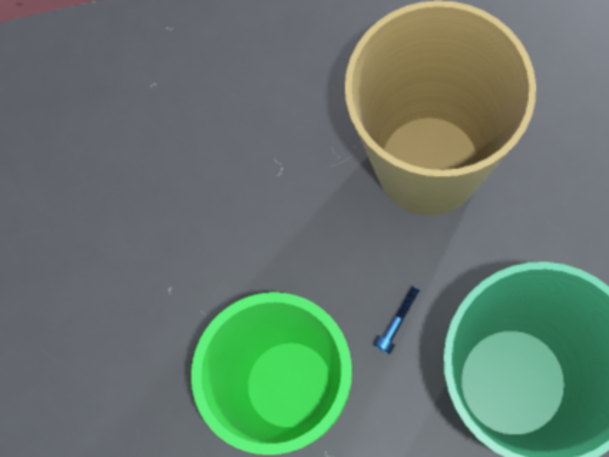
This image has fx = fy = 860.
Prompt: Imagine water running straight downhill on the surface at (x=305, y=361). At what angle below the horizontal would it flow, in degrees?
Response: 0°.

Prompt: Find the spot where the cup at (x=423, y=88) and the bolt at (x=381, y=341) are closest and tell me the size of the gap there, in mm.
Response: 43 mm.

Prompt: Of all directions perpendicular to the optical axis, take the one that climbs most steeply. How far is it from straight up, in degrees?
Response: 74°.

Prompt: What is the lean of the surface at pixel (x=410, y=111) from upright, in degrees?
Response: 7°.

